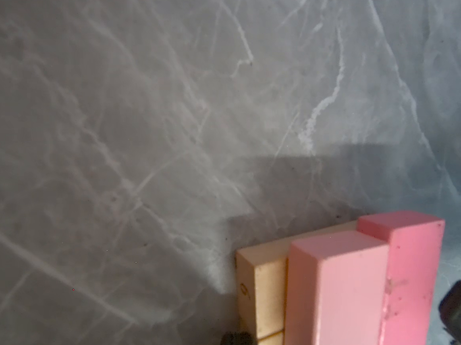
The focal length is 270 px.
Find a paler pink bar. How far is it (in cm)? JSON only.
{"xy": [338, 264], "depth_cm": 7.7}
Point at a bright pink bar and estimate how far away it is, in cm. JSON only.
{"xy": [411, 231], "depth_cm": 8.9}
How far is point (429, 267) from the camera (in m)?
0.096
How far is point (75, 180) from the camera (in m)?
0.071
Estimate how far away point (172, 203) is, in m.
0.083
